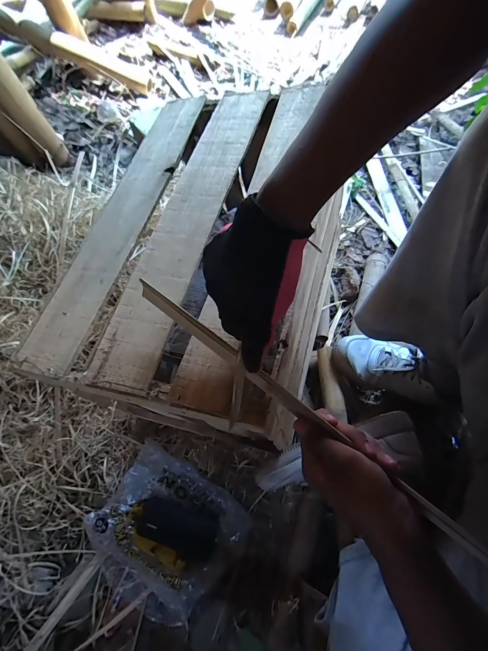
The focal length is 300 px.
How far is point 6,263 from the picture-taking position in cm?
87.5

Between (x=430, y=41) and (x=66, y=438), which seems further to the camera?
(x=66, y=438)

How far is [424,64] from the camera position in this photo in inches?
10.35

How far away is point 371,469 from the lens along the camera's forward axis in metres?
0.24

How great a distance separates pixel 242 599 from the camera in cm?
49.5

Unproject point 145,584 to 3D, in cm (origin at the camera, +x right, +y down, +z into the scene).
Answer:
(-18.6, 49.5, 50.8)

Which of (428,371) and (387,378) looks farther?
(387,378)

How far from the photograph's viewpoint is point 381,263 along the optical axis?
0.83m

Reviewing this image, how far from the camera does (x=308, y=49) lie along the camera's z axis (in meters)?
1.48

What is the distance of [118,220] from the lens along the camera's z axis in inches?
20.10

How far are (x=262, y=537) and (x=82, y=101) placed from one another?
1701 mm

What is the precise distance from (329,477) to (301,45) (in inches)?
72.83

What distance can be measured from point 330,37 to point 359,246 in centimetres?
120.3

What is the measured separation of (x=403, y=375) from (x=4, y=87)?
1.33 metres

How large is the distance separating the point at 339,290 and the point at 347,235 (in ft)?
0.69

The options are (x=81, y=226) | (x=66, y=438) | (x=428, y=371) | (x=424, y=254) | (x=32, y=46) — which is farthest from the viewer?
(x=32, y=46)

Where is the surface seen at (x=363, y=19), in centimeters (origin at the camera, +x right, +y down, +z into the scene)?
(53.4, -130.9, 148.0)

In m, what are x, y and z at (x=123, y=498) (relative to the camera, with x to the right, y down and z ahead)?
(-0.254, 0.372, 0.595)

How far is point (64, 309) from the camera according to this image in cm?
44.1

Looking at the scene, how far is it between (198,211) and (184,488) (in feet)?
1.76

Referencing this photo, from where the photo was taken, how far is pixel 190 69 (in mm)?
1434

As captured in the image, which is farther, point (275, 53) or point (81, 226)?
point (275, 53)

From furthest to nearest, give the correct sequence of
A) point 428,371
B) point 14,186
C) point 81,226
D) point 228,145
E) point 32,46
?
point 32,46 → point 14,186 → point 81,226 → point 228,145 → point 428,371
